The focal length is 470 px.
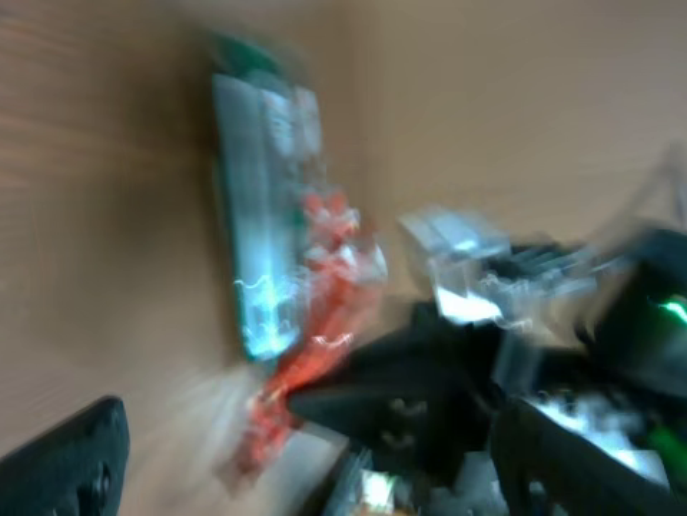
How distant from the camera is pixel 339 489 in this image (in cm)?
56.5

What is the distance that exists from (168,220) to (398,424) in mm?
234

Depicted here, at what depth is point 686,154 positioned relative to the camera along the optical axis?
764mm

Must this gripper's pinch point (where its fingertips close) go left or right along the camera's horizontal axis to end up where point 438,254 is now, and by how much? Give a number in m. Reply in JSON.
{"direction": "right", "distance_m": 0.047}

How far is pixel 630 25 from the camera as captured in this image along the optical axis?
739 mm

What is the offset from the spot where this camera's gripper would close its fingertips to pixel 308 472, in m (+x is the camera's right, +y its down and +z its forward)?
(-0.034, 0.222, 0.458)

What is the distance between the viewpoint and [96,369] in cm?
27.4

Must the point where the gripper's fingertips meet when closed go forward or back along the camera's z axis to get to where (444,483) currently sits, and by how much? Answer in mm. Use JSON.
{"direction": "forward", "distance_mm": 120}

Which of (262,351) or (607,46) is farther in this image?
(607,46)

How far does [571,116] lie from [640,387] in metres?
0.680

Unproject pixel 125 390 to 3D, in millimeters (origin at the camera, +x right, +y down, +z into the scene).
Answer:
(-143, 87, 293)

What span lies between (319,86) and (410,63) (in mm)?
256

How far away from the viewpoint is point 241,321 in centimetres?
39.3

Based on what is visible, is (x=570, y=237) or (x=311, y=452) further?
(x=570, y=237)

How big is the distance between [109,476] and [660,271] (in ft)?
0.728

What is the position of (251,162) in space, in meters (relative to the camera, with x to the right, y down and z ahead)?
(-0.080, -0.082, 0.397)

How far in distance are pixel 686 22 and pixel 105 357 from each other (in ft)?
2.902

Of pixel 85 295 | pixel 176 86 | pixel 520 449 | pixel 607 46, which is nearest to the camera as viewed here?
pixel 520 449

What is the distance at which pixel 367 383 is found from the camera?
0.213 meters

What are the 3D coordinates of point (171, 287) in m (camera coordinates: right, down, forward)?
(-0.132, 0.022, 0.346)

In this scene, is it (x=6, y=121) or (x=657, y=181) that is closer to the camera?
(x=6, y=121)

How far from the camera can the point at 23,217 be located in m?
0.235

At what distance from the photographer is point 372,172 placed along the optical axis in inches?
37.45

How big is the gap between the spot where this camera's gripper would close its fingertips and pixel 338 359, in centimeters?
13.6

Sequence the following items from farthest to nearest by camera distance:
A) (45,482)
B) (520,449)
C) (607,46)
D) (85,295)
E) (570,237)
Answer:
(570,237)
(607,46)
(85,295)
(520,449)
(45,482)

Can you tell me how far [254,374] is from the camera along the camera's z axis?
452 millimetres

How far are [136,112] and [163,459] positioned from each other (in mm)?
250
